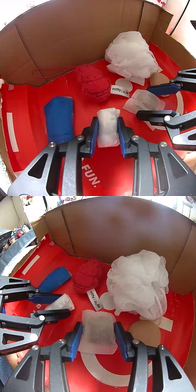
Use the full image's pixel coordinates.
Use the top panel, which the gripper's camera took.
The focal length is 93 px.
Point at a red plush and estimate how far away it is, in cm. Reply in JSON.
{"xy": [95, 84], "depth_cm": 12.7}
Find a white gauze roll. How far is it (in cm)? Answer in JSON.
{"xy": [108, 126], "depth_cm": 10.6}
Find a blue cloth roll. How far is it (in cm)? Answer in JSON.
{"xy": [59, 119], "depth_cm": 11.3}
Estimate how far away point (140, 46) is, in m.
0.125
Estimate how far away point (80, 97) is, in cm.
14.4
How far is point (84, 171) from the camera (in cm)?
9.2
